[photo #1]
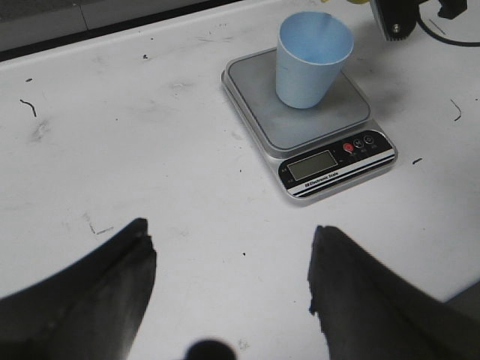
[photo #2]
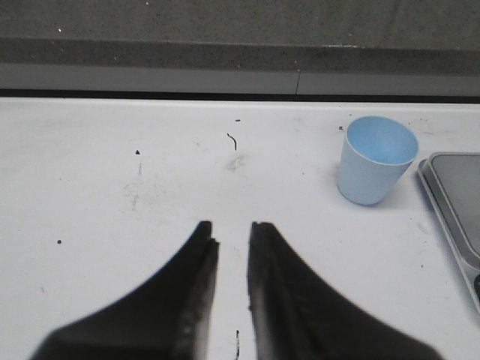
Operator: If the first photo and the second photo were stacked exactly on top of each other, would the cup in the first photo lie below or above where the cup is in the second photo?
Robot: above
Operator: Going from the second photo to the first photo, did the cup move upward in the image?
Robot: yes
